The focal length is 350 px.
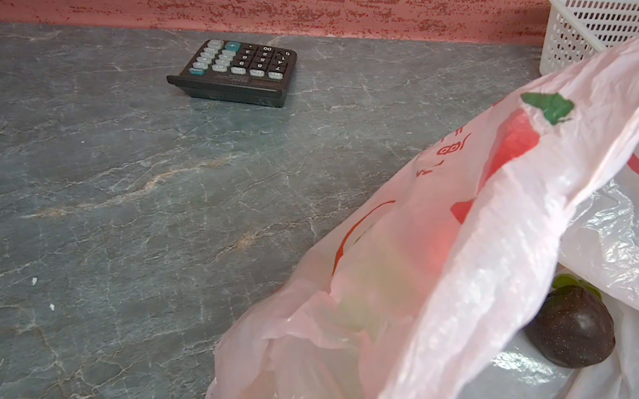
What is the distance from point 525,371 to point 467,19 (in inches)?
21.12

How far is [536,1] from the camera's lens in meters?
0.567

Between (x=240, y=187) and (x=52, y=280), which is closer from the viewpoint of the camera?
(x=52, y=280)

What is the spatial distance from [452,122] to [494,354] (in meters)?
0.429

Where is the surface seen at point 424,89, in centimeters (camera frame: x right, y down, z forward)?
(15.1, -14.4, 49.6)

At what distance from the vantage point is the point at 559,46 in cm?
46.7

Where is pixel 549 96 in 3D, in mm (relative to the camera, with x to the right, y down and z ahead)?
(74, -31, 106)

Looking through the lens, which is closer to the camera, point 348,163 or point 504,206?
point 504,206

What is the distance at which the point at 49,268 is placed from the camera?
1.050ft

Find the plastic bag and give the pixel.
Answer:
(478, 244)

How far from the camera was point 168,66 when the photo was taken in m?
0.499

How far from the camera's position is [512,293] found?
2.81 inches

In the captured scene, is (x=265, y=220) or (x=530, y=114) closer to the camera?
(x=530, y=114)

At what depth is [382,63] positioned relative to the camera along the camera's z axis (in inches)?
20.97

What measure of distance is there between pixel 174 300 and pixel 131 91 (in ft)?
0.883

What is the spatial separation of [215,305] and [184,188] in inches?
4.93

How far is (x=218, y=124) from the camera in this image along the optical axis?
434 millimetres

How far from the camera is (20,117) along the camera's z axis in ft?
1.409
